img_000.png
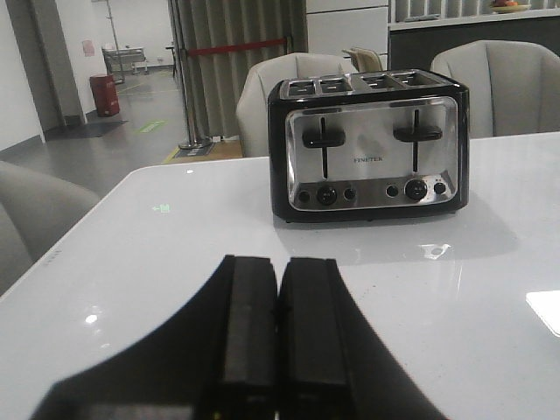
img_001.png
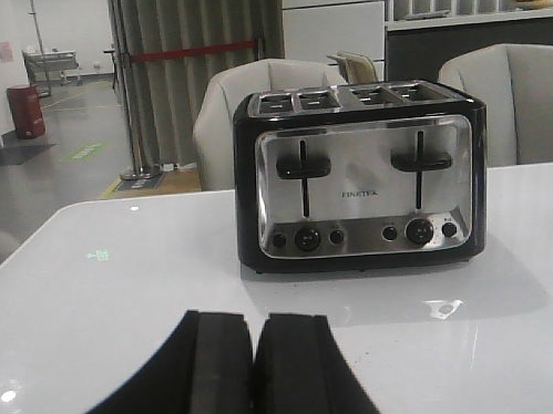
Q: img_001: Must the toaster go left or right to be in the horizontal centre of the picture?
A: left
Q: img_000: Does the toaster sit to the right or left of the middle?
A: right
